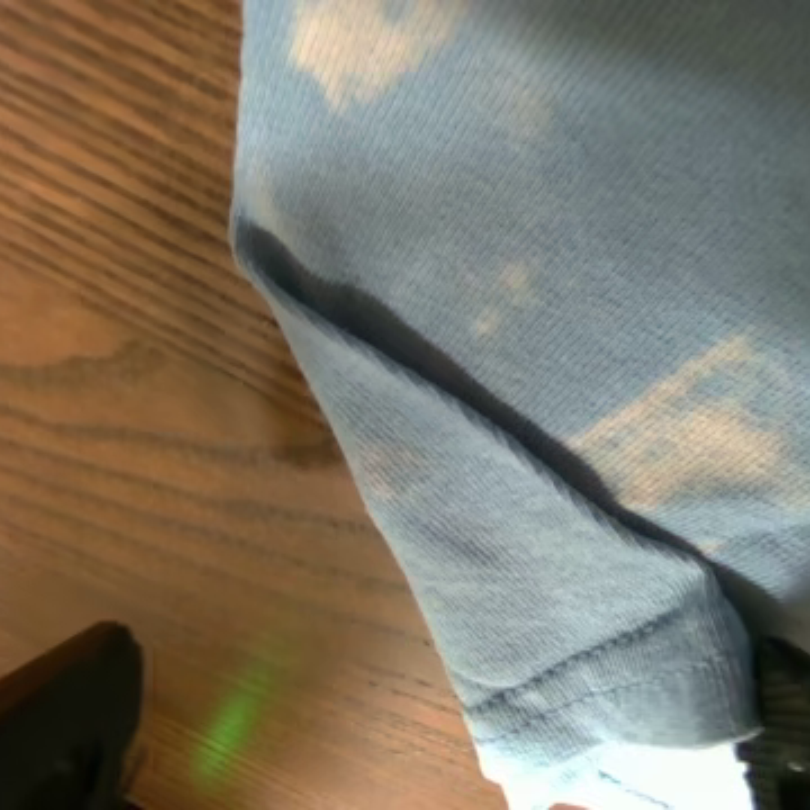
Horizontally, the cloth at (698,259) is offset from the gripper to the right.
